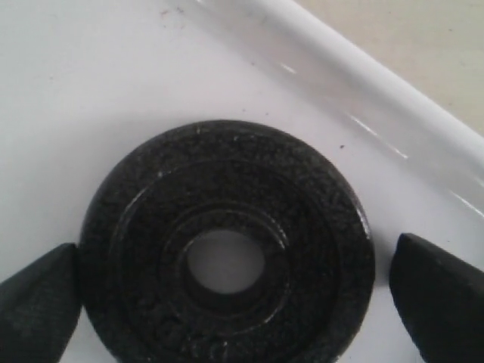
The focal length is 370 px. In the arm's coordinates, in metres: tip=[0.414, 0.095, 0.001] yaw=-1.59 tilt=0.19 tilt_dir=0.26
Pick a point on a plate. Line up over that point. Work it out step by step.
Plate: pixel (317, 227)
Where the gripper would land: (245, 265)
Gap right in the image ≈ 0.023 m
Gap up in the image ≈ 0.015 m
Image right, in the arm's axes = (cos(yaw), sin(yaw)) = (cos(-1.59), sin(-1.59)) = (-0.019, -1.000)
Image up, in the arm's axes = (-sin(yaw), cos(yaw)) = (1.000, -0.019)
Move = gap right × image right + gap up × image up = 0.023 × (-0.019, -1.000) + 0.015 × (1.000, -0.019) = (0.015, -0.023) m
Target = tip + move = (0.414, 0.095) + (0.015, -0.023) = (0.429, 0.072) m
Length of the move = √(0.015² + (-0.023)²) = 0.027 m
Lined up to begin with (within 0.02 m)? 0.027 ≥ 0.02, so no
